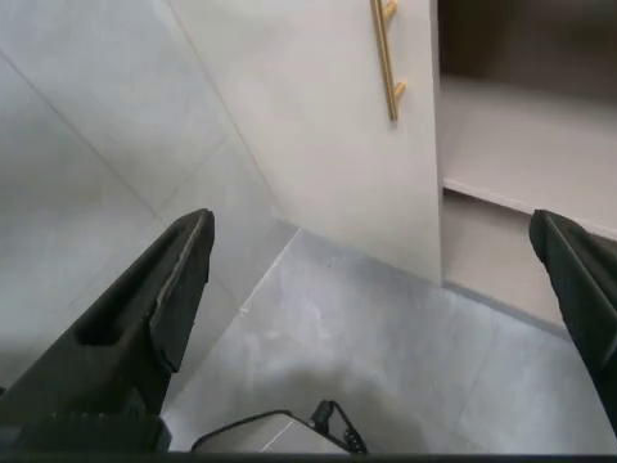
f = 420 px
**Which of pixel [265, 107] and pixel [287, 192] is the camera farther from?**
pixel [287, 192]

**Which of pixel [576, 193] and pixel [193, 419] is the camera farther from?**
pixel [193, 419]

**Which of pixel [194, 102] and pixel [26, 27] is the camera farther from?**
pixel [194, 102]

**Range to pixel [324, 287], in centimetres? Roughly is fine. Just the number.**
104

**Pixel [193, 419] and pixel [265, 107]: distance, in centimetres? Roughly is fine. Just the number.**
75

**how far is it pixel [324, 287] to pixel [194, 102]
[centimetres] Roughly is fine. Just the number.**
53

